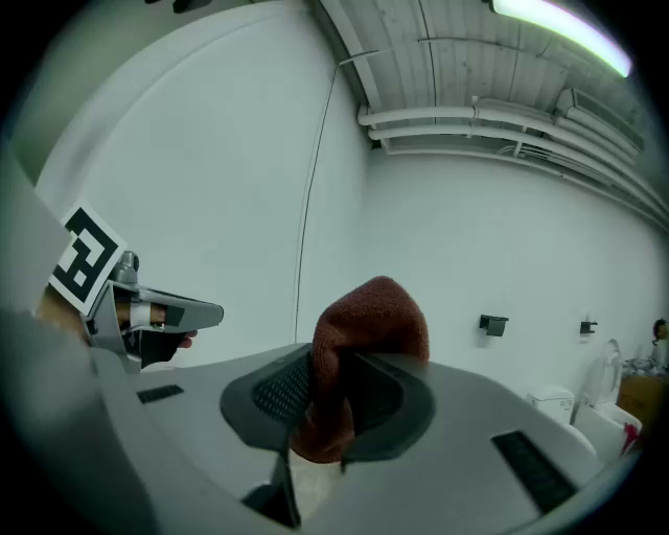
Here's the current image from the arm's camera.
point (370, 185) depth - 1413 mm
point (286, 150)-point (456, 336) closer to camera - point (286, 150)
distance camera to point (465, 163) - 1012 mm
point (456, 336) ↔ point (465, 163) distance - 1444 mm
